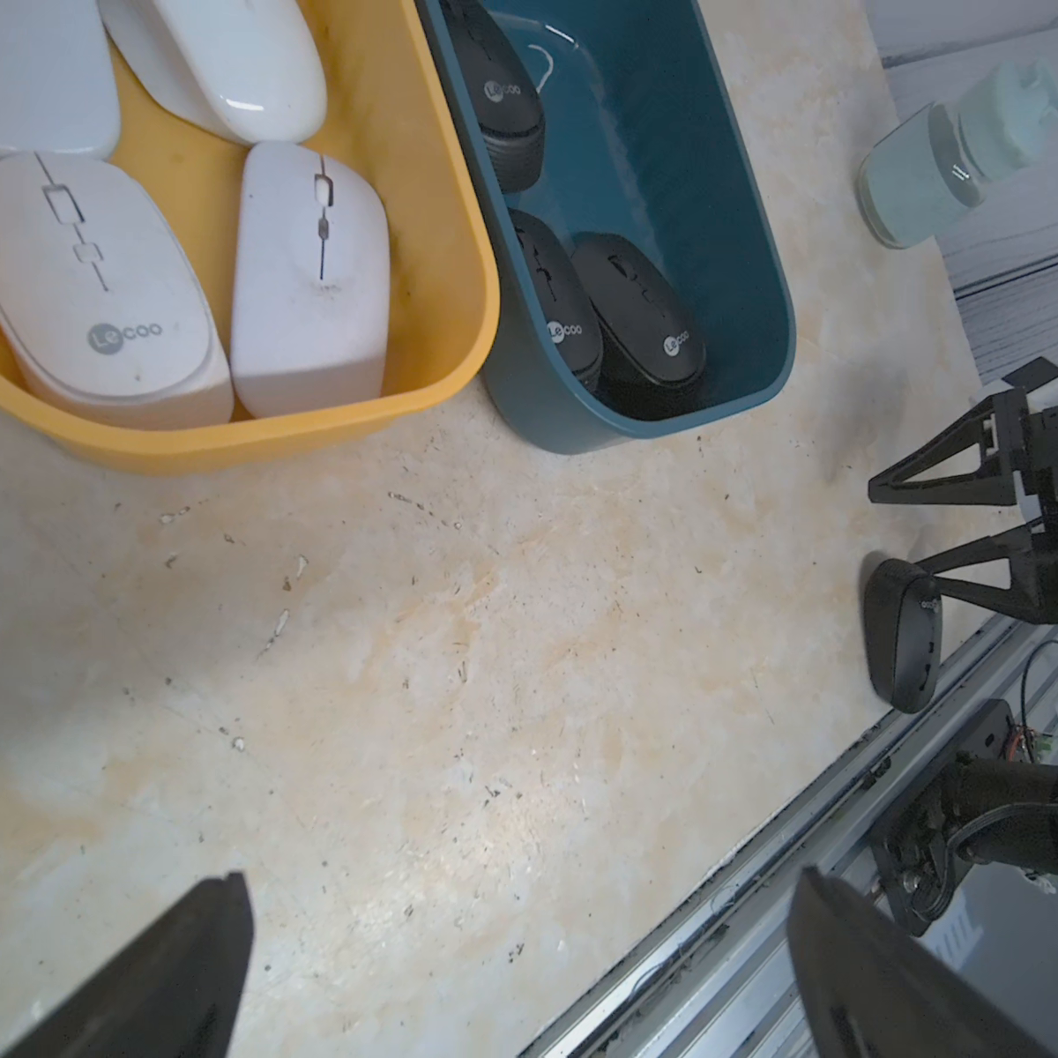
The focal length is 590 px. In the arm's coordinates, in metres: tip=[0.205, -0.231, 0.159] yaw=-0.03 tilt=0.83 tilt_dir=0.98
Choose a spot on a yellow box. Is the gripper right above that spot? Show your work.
Yellow box: at (386, 130)
Where the gripper would land: (303, 777)
Error right in the image ≈ 0.008 m
Error up in the image ≈ 0.232 m
Image right, in the arm's axes = (cos(yaw), sin(yaw)) = (cos(-0.03), sin(-0.03)) = (1.000, -0.030)
Image up, in the arm's axes = (-sin(yaw), cos(yaw)) = (0.030, 1.000)
Move = error right × image right + error up × image up = 0.008 × (1.000, -0.030) + 0.232 × (0.030, 1.000) = (0.015, 0.232) m
New position = tip + move = (0.205, -0.231) + (0.015, 0.232) = (0.220, 0.001) m
Length of the move = √(0.015² + 0.232²) = 0.232 m
Lined up (within 0.02 m)? 0.232 ≥ 0.02, so no
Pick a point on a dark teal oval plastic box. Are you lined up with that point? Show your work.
Dark teal oval plastic box: at (644, 170)
Where the gripper would land: (303, 777)
Error right in the image ≈ 0.160 m
Error up in the image ≈ 0.295 m
Image right, in the arm's axes = (cos(yaw), sin(yaw)) = (cos(-0.03), sin(-0.03)) = (1.000, -0.030)
Image up, in the arm's axes = (-sin(yaw), cos(yaw)) = (0.030, 1.000)
Move = error right × image right + error up × image up = 0.160 × (1.000, -0.030) + 0.295 × (0.030, 1.000) = (0.169, 0.290) m
New position = tip + move = (0.205, -0.231) + (0.169, 0.290) = (0.374, 0.059) m
Length of the move = √(0.169² + 0.290²) = 0.336 m
Lined up (within 0.02 m)? 0.336 ≥ 0.02, so no
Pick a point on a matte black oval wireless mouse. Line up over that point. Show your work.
Matte black oval wireless mouse: at (574, 328)
Where the gripper would land: (303, 777)
Error right in the image ≈ 0.102 m
Error up in the image ≈ 0.182 m
Image right, in the arm's axes = (cos(yaw), sin(yaw)) = (cos(-0.03), sin(-0.03)) = (1.000, -0.030)
Image up, in the arm's axes = (-sin(yaw), cos(yaw)) = (0.030, 1.000)
Move = error right × image right + error up × image up = 0.102 × (1.000, -0.030) + 0.182 × (0.030, 1.000) = (0.107, 0.179) m
New position = tip + move = (0.205, -0.231) + (0.107, 0.179) = (0.312, -0.052) m
Length of the move = √(0.107² + 0.179²) = 0.209 m
Lined up to begin with (within 0.02 m)? 0.209 ≥ 0.02, so no
